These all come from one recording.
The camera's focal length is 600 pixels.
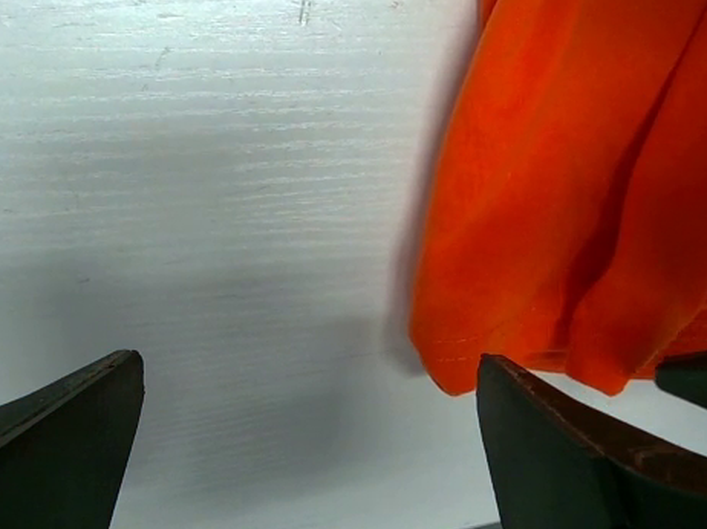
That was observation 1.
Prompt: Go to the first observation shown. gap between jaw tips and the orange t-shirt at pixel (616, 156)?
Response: ~0.125 m.

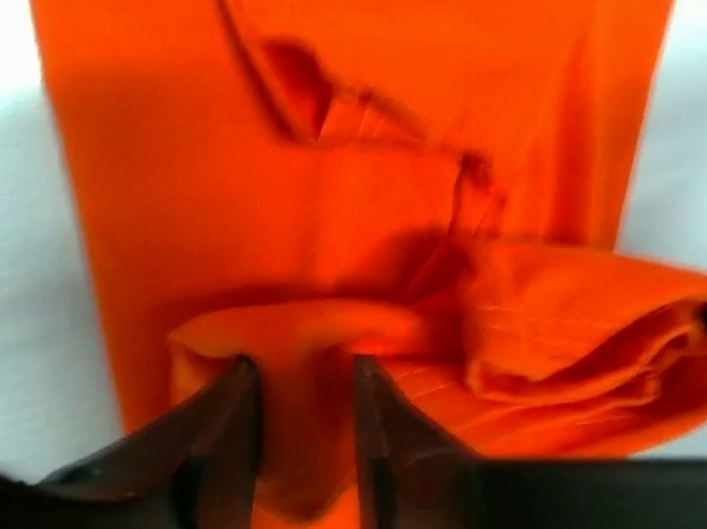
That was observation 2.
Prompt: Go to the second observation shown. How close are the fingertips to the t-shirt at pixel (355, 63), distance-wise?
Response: ~0.089 m.

